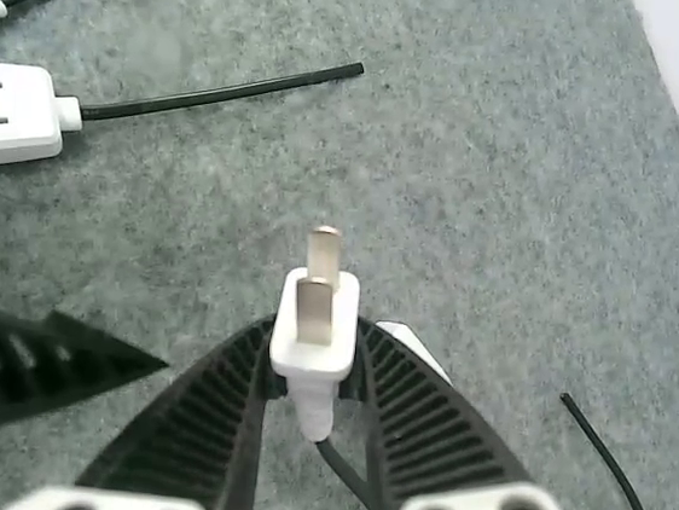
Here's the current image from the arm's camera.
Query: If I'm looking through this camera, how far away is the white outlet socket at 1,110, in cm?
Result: Looks like 18.2 centimeters.
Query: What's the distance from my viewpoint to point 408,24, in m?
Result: Roughly 0.285 meters.
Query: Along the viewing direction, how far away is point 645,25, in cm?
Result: That's 37.5 centimeters.
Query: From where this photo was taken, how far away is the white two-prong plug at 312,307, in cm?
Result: About 10.4 centimeters from the camera.
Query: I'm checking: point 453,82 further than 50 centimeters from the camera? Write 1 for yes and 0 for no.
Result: 0
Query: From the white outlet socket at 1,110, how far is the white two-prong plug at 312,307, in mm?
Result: approx 143 millimeters
